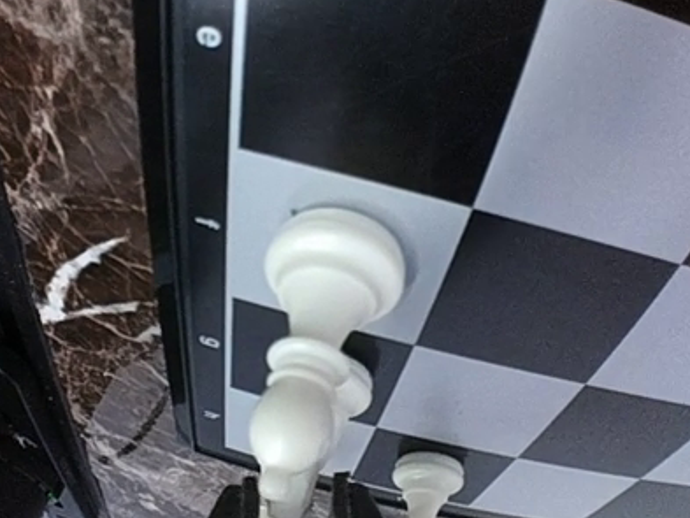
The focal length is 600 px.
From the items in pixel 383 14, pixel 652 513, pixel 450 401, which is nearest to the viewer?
pixel 383 14

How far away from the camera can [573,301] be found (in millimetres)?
85

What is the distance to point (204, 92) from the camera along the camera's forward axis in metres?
0.071

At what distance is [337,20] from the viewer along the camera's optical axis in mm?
61

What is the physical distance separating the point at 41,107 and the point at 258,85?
0.057m

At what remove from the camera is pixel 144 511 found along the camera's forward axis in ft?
0.902

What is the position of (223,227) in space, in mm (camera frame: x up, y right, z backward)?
(5, -18, -88)

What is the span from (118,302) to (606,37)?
0.407ft

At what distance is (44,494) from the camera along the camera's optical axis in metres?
0.227

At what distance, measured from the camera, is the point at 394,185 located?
0.076 metres

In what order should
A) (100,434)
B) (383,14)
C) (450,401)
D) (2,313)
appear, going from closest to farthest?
(383,14) → (450,401) → (2,313) → (100,434)

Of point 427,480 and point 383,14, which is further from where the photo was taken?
point 427,480

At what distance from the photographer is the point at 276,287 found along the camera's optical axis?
0.083 meters

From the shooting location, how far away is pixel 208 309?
0.105 meters

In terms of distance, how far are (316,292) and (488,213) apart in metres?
0.024

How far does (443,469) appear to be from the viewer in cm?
12.4

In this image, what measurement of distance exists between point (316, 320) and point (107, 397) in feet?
0.452

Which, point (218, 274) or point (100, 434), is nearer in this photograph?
point (218, 274)

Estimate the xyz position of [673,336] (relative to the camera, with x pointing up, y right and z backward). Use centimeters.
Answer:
(-1.3, 5.2, -8.6)

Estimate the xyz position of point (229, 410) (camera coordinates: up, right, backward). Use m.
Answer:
(-0.034, -0.026, -0.132)

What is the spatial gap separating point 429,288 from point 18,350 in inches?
6.40

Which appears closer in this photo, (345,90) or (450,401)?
(345,90)

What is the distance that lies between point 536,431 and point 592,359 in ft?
0.085
